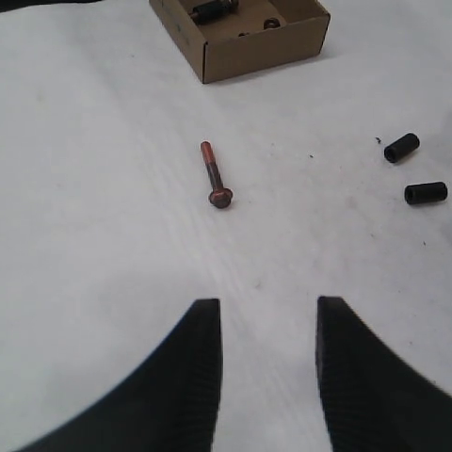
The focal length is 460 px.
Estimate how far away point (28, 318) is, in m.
0.313
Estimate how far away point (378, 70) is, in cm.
53.8
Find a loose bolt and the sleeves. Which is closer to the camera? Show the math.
Loose bolt: pixel (216, 174), depth ≈ 39.9 cm
Sleeves: pixel (402, 148), depth ≈ 44.5 cm
Comparison: 39.9 < 44.5
Closer to the camera: loose bolt
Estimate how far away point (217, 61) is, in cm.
45.9
